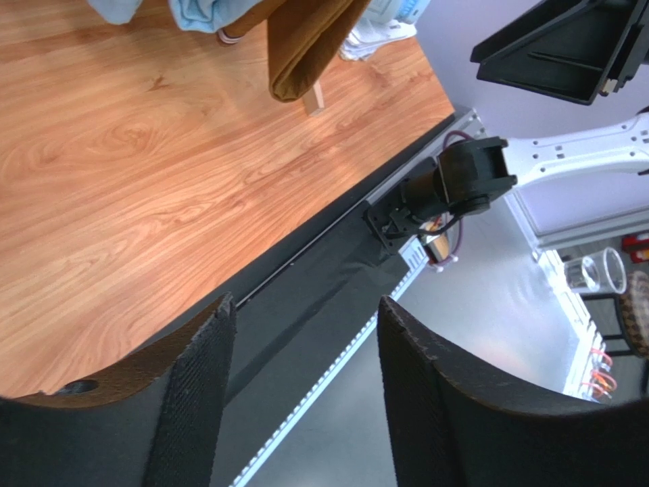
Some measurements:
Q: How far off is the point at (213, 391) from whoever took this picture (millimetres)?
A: 116
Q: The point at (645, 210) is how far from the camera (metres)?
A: 0.747
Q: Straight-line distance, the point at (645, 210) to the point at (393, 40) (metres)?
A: 0.506
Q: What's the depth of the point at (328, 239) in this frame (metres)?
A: 0.535
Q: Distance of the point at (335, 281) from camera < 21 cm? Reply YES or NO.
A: NO
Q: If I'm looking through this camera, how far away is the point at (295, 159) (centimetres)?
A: 53.4
